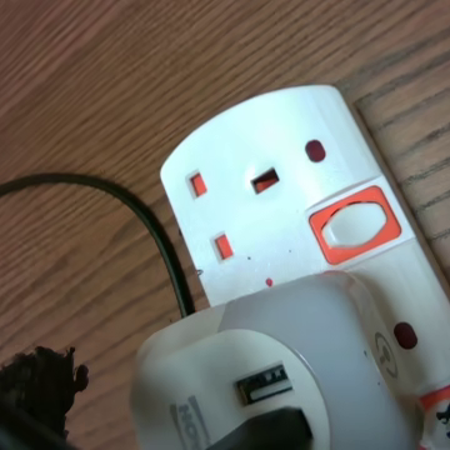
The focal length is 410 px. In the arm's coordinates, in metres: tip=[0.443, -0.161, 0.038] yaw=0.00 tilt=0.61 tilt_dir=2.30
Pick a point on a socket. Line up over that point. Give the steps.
Socket: at (238, 144)
Going straight down, the gripper lands at: (270, 372)
Offset right in the picture ≈ -0.021 m
Offset up in the picture ≈ 0.059 m
Picture right, in the arm's axes = (cos(yaw), sin(yaw)) = (cos(0.00), sin(0.00)) = (1.000, 0.000)
Picture up, in the arm's axes = (-sin(yaw), cos(yaw)) = (0.000, 1.000)
Move = offset right · picture right + offset up · picture up = -0.021 · (1.000, 0.000) + 0.059 · (0.000, 1.000) = (-0.021, 0.059) m
Goal = tip + move = (0.443, -0.161) + (-0.021, 0.059) = (0.422, -0.102) m
Distance to move = √((-0.021)² + 0.059²) = 0.063 m
Lined up to begin with (within 0.02 m)? 0.063 ≥ 0.02, so no
